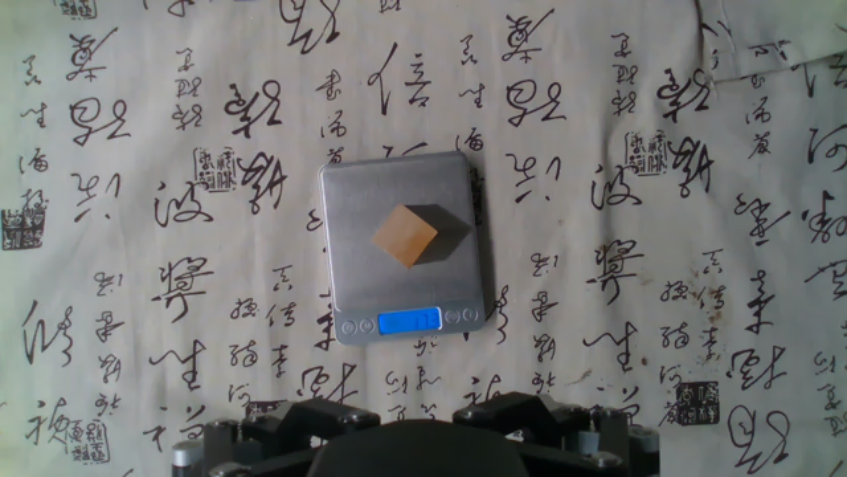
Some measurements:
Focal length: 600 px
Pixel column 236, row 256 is 0.0 cm above the work surface.
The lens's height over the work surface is 41.9 cm.
